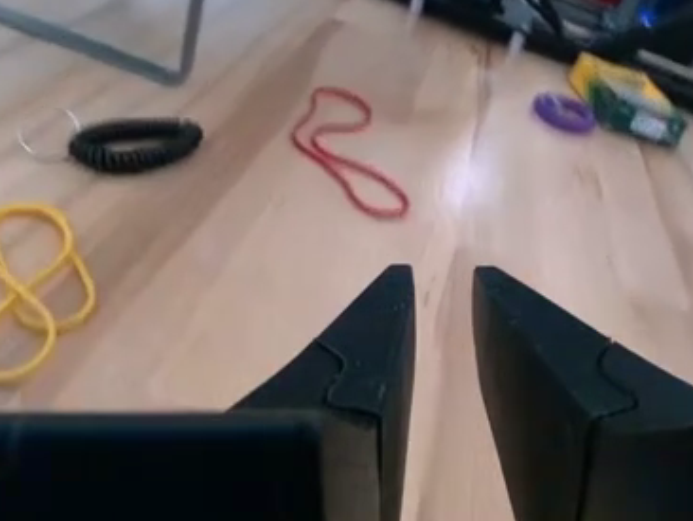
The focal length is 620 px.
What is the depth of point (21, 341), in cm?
18.9
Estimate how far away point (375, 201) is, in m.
0.316
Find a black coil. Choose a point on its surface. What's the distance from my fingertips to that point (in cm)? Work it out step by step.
Where the fingertips would meet: at (446, 298), depth ≈ 11.0 cm
Black coil: at (171, 135), depth ≈ 29.9 cm
Forward = object depth - fingertip depth = 29.9 - 11.0 = 18.9 cm
Right of the fingertips ≈ -11.6 cm
Down from the fingertips ≈ -4.6 cm
Total distance = sqrt(forward^2 + right^2 + down^2) = sqrt(18.9^2 + (-11.6)^2 + (-4.6)^2) = 22.6 cm
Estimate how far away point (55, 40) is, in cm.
34.6
